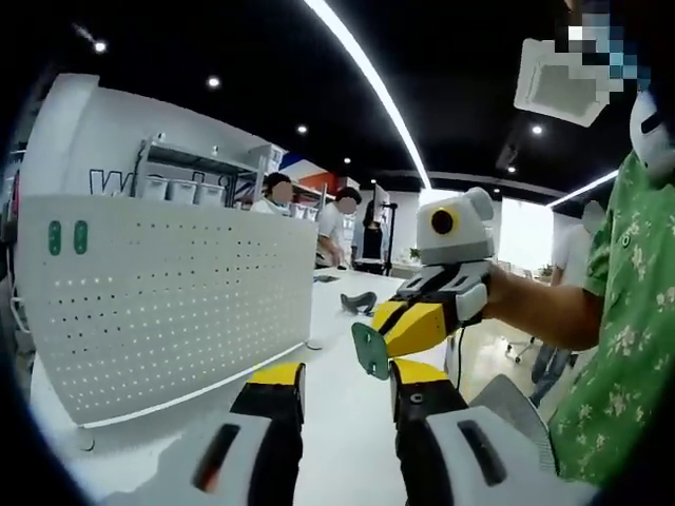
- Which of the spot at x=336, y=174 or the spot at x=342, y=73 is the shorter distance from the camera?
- The spot at x=342, y=73
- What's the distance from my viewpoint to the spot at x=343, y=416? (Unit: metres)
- Around 0.35 meters
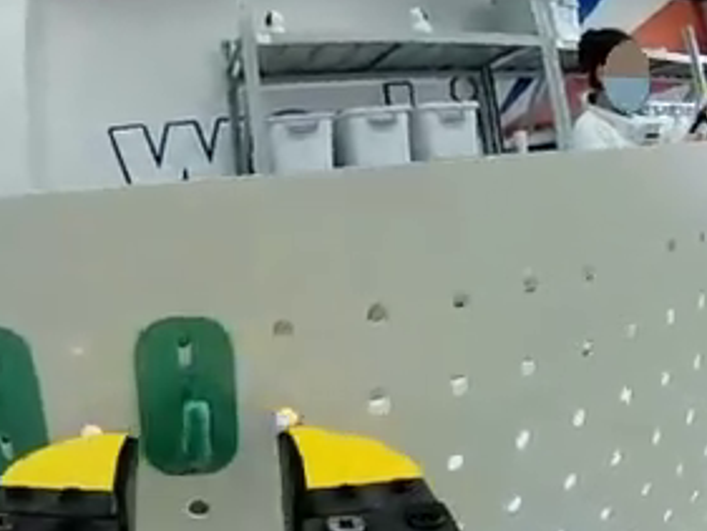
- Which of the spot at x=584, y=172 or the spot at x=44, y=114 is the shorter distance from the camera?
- The spot at x=584, y=172
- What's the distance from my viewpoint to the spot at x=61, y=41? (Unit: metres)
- Around 2.17 meters
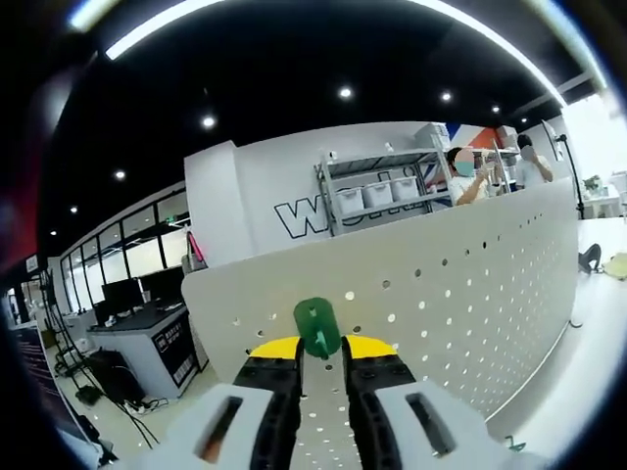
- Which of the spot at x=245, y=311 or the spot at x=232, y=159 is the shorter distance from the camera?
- The spot at x=245, y=311
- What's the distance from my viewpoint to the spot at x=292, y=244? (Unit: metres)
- Around 2.56 meters
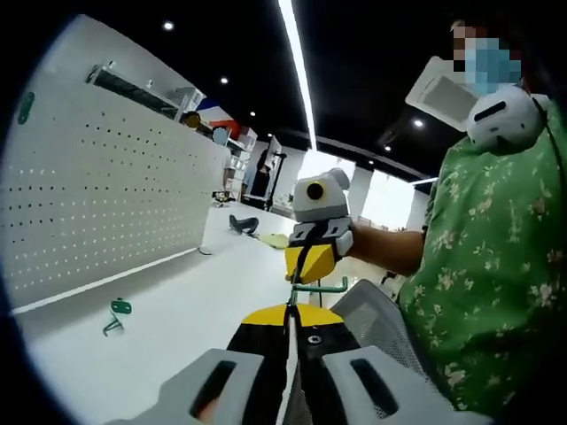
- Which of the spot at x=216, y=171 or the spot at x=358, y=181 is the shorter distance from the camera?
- The spot at x=216, y=171
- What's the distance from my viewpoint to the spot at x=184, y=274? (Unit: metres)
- Around 0.43 meters
